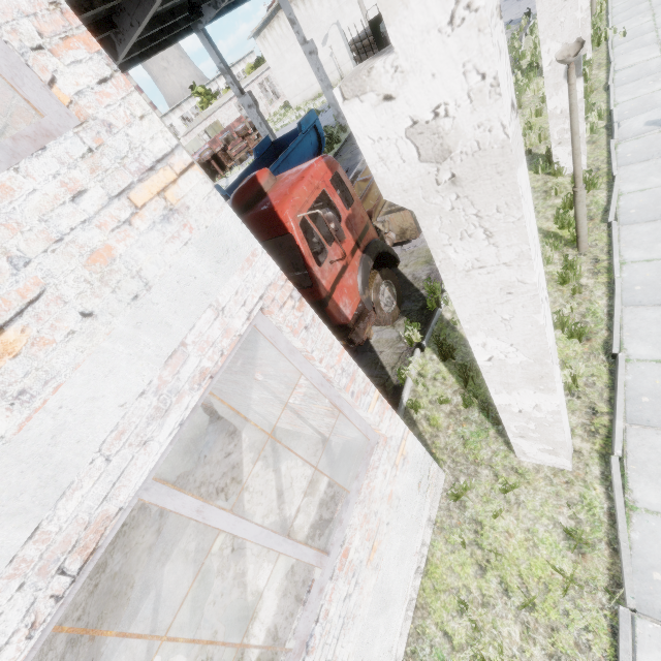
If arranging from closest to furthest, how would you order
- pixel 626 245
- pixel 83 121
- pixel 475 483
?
pixel 83 121, pixel 475 483, pixel 626 245

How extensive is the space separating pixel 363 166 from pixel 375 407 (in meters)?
9.83

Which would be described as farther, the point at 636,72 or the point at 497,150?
the point at 636,72

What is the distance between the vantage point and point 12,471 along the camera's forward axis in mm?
1349

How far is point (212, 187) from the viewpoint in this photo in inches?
80.1

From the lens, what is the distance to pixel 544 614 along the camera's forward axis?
3.52 meters

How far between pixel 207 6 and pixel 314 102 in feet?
73.2

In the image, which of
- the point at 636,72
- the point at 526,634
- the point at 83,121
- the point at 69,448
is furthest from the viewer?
the point at 636,72

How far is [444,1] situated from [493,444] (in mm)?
5004

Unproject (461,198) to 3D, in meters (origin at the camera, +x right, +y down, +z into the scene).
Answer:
(0.77, -0.78, 1.95)

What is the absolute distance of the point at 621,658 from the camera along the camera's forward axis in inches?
118

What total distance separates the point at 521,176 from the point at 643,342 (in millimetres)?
4564

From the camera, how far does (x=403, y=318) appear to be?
7.50 m

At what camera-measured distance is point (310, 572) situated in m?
3.84

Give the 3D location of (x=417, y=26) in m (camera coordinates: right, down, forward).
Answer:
(0.37, -1.31, 1.42)

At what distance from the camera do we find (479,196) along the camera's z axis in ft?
6.21

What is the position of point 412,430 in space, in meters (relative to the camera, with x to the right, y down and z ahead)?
(1.40, 1.70, 5.64)

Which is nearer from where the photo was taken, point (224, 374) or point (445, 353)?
point (224, 374)

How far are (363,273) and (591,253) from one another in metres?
4.18

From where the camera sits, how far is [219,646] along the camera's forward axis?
12.6ft

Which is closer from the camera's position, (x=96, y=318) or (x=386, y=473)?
(x=96, y=318)

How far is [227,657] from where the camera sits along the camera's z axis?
3715 millimetres

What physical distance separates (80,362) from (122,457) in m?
0.52
